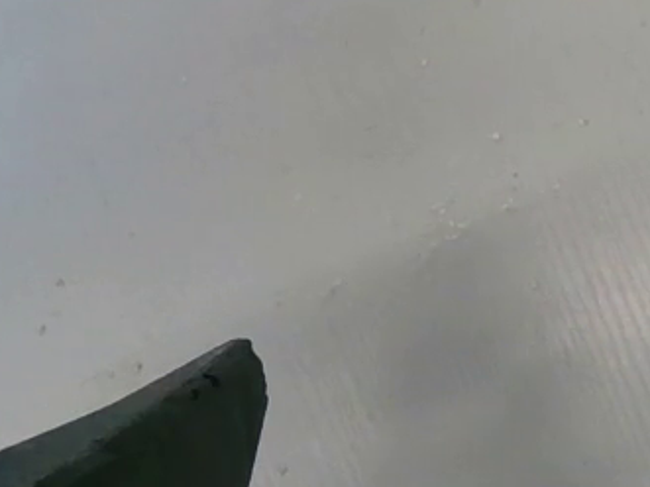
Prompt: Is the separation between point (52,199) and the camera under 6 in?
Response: No

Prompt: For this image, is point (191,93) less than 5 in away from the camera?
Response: No

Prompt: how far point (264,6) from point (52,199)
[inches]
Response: Approx. 4 in

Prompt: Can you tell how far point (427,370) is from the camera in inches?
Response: Approx. 11 in

